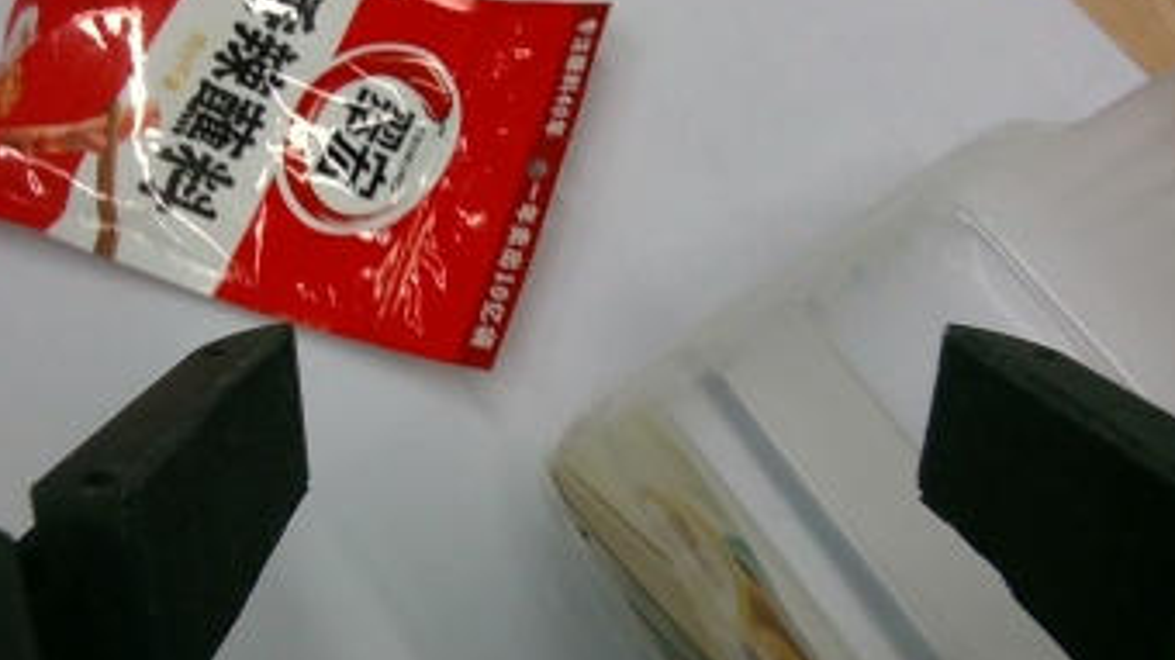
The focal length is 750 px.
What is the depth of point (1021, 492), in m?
0.080
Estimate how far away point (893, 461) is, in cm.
26.3
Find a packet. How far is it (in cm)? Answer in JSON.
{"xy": [260, 112], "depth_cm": 27.9}
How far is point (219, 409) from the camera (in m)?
0.074
